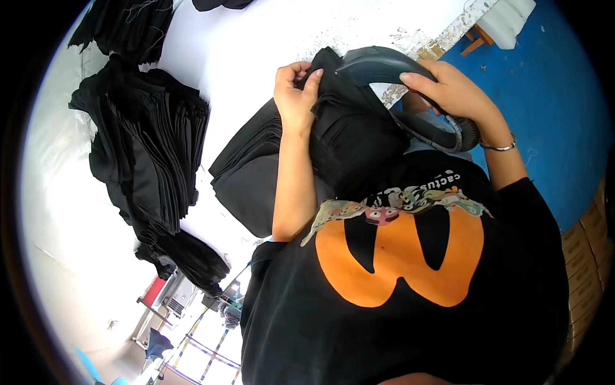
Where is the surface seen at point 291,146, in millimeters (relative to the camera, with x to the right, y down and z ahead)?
(-49, -75, 308)

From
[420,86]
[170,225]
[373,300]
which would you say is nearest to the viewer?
[373,300]

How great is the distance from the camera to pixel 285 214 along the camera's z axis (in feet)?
1.086

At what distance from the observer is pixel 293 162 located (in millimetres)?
314

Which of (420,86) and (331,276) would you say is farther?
(420,86)

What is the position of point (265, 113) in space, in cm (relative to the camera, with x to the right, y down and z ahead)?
(-11.6, -16.1, 36.6)

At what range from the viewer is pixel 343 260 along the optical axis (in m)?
0.160

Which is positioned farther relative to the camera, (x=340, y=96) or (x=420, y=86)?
(x=340, y=96)

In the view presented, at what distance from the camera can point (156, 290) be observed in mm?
2425

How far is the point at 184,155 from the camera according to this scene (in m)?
0.456

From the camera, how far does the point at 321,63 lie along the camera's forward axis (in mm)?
272

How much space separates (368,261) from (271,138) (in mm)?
311

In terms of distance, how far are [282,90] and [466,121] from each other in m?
0.289

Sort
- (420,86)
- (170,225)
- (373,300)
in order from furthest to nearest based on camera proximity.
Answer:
(170,225)
(420,86)
(373,300)

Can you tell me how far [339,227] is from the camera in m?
0.182

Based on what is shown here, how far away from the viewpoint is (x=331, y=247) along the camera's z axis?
0.169m

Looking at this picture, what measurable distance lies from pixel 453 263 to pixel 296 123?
27.5 cm

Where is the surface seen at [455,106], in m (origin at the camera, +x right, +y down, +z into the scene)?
(0.168, -0.109, 0.186)

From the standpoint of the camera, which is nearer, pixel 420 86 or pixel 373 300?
pixel 373 300

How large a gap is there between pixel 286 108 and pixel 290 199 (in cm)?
15.0

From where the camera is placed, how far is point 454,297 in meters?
0.102

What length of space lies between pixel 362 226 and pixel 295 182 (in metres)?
0.174

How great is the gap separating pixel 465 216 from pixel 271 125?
1.152 ft
